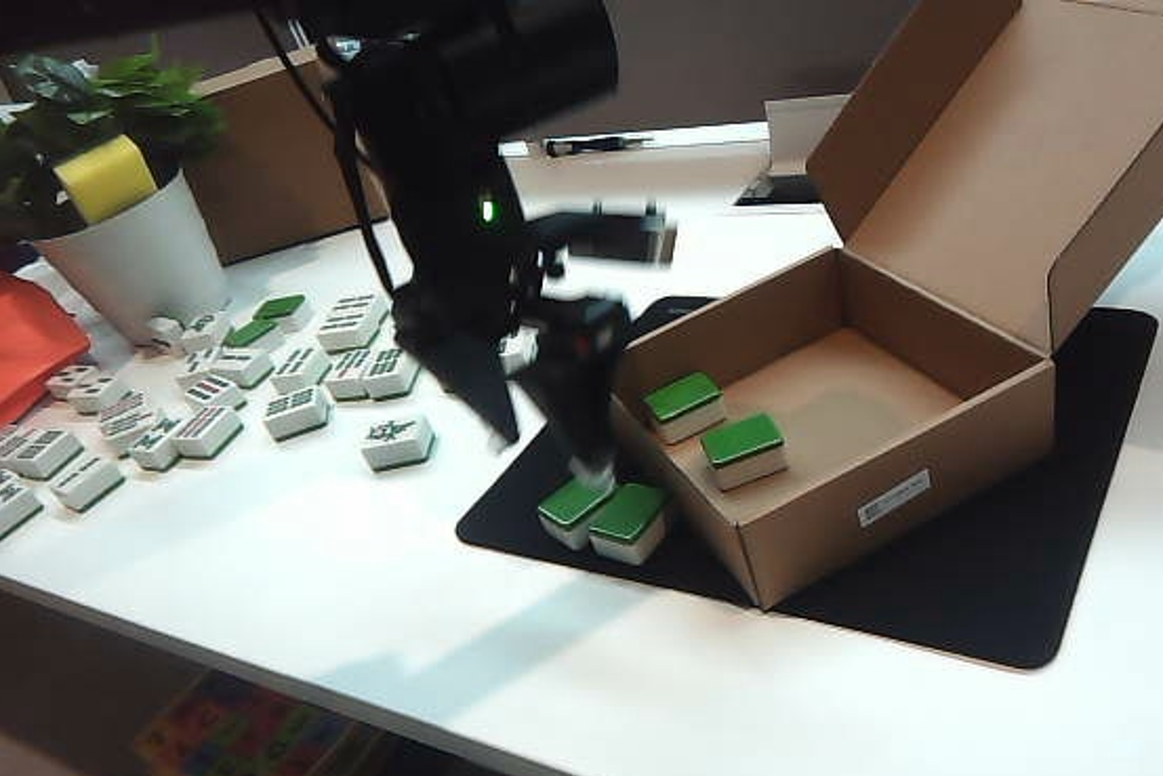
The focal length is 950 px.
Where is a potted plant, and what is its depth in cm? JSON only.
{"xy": [144, 257], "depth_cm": 92.2}
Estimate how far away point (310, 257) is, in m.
1.056
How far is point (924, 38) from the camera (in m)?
0.591
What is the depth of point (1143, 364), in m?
0.555
